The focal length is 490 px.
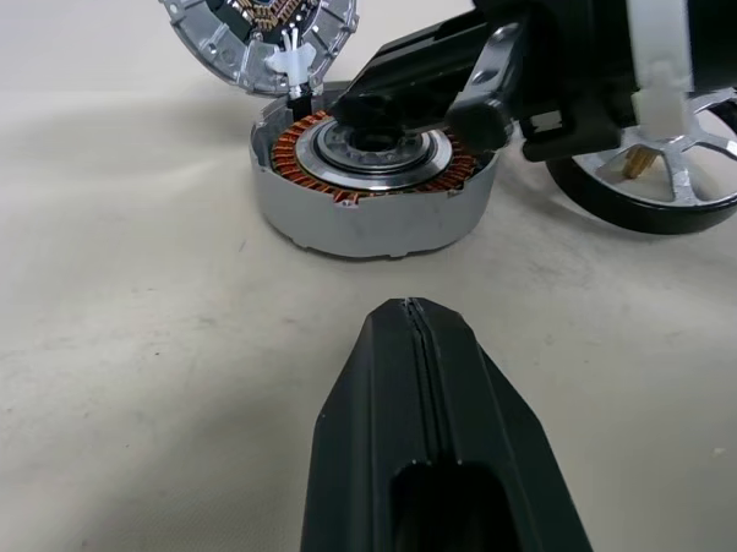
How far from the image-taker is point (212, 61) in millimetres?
174

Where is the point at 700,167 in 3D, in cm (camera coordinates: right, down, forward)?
(15.1, -5.0, 21.5)

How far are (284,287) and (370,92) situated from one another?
0.073 m

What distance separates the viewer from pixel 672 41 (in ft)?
0.342

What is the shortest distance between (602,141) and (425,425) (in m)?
0.105

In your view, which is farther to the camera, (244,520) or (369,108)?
(369,108)

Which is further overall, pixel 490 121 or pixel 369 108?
pixel 369 108

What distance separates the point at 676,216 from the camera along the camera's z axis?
171 mm

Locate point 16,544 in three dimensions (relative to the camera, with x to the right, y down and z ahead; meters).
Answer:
(-0.077, 0.059, 0.103)

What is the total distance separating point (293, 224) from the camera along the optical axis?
16.7 centimetres

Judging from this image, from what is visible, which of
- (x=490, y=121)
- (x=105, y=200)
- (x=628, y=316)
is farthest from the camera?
(x=105, y=200)

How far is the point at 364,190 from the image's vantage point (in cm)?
16.3

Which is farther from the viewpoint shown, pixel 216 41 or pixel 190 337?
pixel 216 41

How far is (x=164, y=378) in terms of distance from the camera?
0.133 meters

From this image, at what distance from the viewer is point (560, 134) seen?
0.136 m

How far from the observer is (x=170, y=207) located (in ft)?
0.623

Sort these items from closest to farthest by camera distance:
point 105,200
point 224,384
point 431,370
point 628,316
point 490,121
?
point 431,370 → point 490,121 → point 224,384 → point 628,316 → point 105,200

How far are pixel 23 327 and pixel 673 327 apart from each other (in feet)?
0.664

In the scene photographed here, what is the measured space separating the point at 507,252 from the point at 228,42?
0.130 meters

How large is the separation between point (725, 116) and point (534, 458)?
20.6 centimetres

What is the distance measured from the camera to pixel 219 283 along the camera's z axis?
160mm

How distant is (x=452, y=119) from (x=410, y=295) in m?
0.069

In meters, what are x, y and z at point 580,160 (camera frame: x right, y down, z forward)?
(0.082, -0.045, 0.184)
